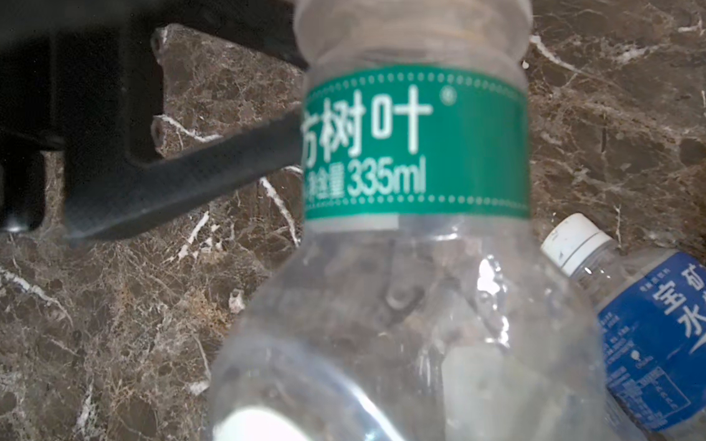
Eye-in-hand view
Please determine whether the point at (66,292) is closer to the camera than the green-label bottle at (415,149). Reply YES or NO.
NO
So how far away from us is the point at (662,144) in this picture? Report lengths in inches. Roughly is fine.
about 9 inches
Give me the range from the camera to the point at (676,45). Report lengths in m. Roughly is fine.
about 0.25 meters
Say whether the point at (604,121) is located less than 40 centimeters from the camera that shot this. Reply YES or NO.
YES
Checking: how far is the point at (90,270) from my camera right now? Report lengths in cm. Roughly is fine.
about 38 centimeters
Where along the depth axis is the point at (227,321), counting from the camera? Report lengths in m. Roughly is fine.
about 0.30 meters
